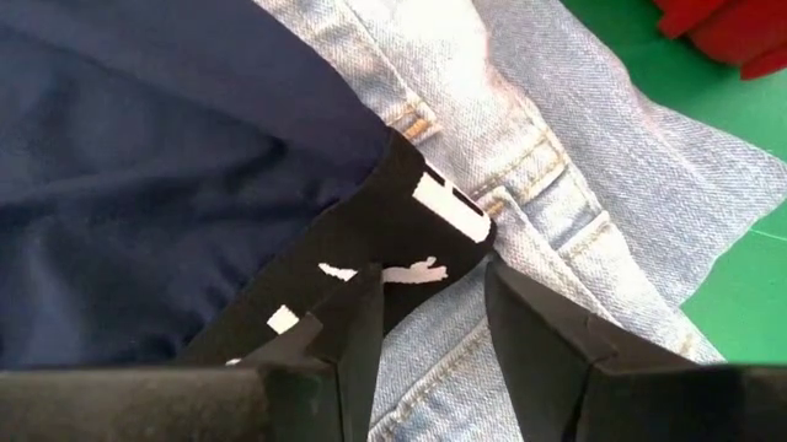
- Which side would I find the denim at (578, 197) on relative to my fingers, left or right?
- right
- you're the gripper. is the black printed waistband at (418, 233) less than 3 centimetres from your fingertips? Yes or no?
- yes
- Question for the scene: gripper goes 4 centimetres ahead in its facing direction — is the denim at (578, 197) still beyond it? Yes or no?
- no
